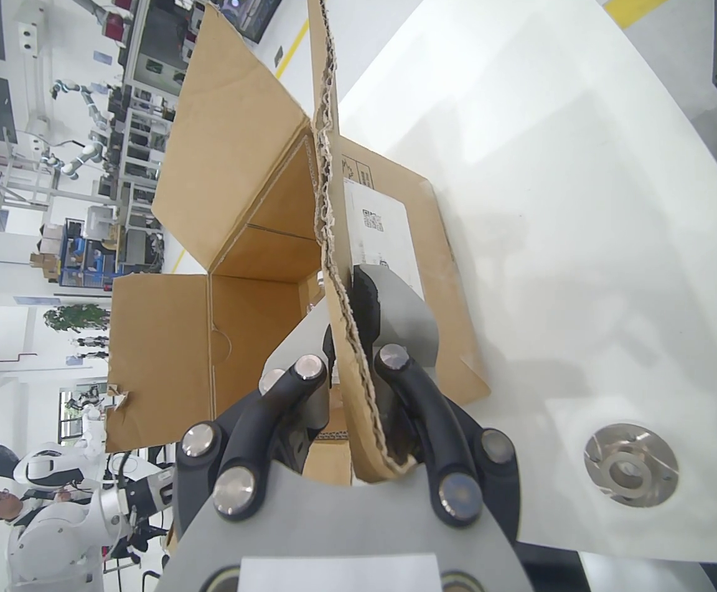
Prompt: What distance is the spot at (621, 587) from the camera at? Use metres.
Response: That's 0.389 m.

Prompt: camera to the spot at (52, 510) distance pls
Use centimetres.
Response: Depth: 36.5 cm.

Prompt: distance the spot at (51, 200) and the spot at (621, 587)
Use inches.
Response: Straight line: 272.1 in.

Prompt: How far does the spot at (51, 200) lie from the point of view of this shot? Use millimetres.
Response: Roughly 4355 mm from the viewpoint.

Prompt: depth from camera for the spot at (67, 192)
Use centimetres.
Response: 429.7 cm from the camera.

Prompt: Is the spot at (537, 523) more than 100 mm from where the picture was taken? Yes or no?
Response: yes

